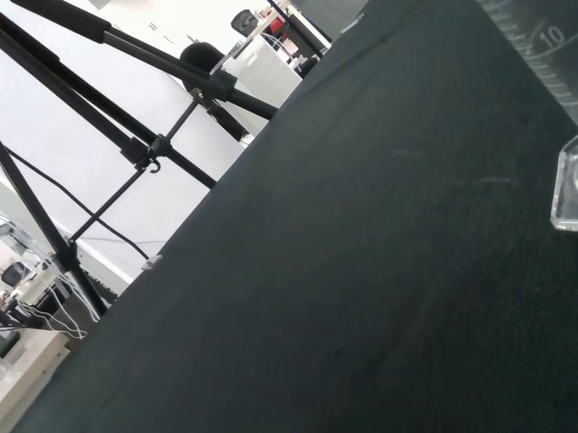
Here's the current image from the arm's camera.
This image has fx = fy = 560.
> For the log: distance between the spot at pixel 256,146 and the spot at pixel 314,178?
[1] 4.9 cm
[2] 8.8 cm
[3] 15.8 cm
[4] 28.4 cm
[4] 28.4 cm
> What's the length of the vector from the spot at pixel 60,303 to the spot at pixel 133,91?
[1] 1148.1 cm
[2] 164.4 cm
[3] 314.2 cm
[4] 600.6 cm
[2] 164.4 cm
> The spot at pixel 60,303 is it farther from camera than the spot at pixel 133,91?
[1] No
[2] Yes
[2] Yes
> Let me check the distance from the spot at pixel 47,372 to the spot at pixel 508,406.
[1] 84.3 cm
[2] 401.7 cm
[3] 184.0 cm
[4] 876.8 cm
[1] 84.3 cm
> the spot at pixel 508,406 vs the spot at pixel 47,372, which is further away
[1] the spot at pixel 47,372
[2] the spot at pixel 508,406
[1] the spot at pixel 47,372
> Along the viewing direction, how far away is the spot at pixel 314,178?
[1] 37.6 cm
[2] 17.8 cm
[1] 37.6 cm
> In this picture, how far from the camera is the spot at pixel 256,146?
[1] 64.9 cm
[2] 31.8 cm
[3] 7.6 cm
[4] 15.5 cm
[1] 64.9 cm
